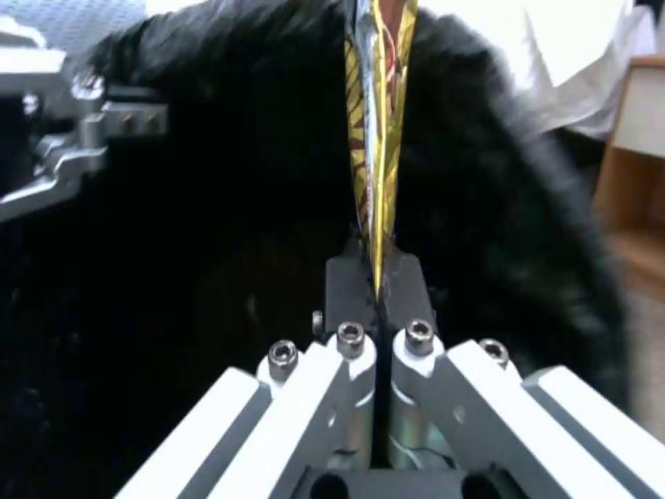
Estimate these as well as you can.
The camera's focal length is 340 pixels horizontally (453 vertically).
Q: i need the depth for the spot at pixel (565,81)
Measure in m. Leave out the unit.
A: 0.727
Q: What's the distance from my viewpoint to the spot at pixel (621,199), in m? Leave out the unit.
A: 0.982
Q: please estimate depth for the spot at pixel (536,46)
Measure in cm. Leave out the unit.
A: 69.3
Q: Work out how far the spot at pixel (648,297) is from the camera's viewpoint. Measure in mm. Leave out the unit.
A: 882
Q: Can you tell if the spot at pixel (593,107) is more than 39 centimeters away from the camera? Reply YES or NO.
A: YES
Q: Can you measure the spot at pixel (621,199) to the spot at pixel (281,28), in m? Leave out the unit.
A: 1.194
